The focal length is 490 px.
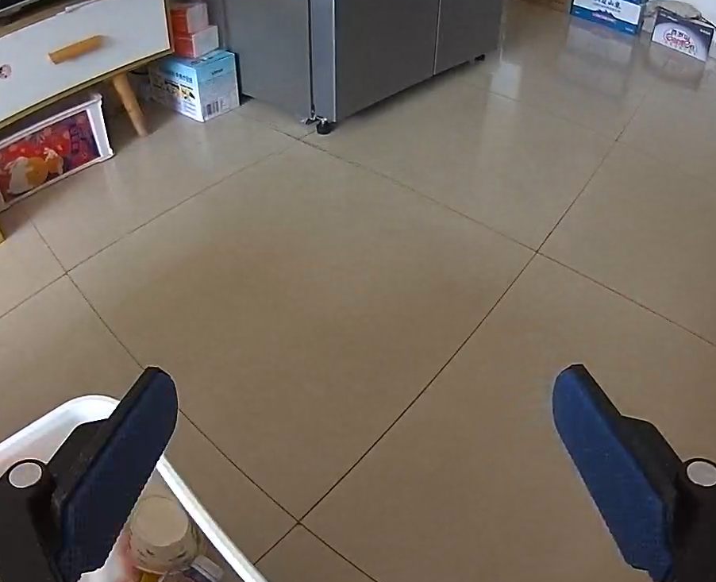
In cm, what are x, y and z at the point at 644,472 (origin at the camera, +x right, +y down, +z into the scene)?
(4.8, 3.2, 6.9)

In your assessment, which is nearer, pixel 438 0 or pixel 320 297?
pixel 320 297

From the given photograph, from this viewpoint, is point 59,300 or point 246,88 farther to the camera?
point 246,88

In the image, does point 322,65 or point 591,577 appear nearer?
point 591,577

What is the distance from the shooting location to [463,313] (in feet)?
2.381

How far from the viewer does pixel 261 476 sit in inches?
21.49

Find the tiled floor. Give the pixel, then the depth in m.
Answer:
(368, 279), 0.776 m

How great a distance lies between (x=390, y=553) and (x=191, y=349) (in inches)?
15.29

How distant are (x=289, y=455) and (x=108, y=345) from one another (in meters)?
0.328

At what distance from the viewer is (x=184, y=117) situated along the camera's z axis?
3.841ft

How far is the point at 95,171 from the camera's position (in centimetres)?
99.6

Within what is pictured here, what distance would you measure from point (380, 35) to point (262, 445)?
0.907 metres

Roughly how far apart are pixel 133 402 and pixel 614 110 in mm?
1562

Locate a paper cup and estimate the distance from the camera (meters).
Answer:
[162,533], 0.380 meters

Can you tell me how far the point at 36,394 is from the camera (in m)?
0.594

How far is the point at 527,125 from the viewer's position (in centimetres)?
116.6

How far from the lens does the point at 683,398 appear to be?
59.9cm

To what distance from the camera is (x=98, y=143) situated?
1002 mm

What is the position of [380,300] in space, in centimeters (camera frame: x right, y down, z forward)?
(3.4, 1.5, 74.6)
